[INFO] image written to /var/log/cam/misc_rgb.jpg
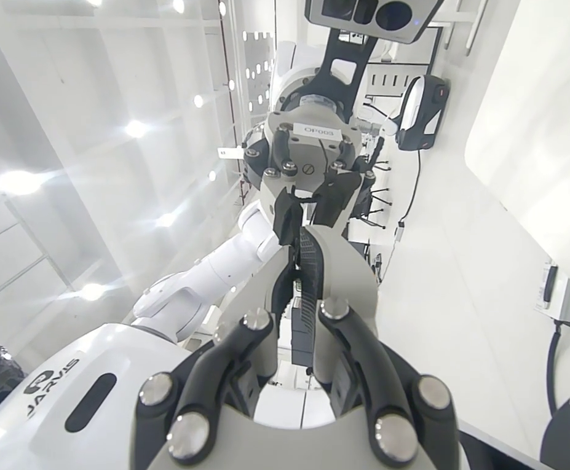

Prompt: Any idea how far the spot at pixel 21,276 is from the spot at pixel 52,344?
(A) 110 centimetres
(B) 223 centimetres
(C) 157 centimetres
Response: (A)

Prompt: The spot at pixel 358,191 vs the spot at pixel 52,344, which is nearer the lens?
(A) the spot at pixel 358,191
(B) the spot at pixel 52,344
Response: (A)

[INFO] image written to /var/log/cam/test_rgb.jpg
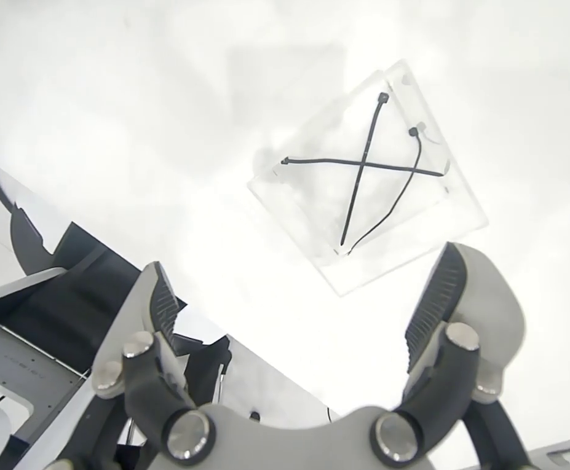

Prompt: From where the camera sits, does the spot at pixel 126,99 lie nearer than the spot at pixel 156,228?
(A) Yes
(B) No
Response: (A)

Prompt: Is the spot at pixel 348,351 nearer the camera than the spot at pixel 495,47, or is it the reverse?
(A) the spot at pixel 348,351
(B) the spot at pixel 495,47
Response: (B)

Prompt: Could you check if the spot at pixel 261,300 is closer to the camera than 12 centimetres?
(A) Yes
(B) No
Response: (B)

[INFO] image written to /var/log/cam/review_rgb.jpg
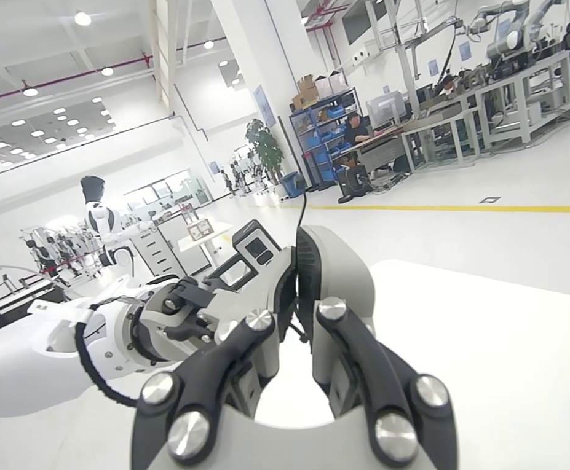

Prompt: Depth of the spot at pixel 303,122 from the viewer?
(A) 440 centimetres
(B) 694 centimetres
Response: (A)

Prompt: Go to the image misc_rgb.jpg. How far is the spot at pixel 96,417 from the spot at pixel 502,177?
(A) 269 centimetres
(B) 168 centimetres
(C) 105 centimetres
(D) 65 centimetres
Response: (D)

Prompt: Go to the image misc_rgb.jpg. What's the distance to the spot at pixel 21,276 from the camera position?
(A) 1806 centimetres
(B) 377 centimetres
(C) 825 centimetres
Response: (B)

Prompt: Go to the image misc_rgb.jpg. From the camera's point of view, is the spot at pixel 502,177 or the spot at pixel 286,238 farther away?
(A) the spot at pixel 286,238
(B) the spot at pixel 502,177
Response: (B)

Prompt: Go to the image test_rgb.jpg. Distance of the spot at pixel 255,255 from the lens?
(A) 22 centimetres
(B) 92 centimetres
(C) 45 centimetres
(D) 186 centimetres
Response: (A)

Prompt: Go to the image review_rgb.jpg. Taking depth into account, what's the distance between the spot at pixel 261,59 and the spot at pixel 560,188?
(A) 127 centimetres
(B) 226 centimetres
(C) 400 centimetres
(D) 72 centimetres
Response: (C)

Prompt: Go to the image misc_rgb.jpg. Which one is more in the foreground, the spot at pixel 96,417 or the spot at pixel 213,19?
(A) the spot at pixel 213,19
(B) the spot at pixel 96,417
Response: (B)

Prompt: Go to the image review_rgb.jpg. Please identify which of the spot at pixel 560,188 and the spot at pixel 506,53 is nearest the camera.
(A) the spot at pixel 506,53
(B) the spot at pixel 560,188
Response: (B)

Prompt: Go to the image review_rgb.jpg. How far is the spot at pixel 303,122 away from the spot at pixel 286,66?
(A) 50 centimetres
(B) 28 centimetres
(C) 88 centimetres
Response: (C)

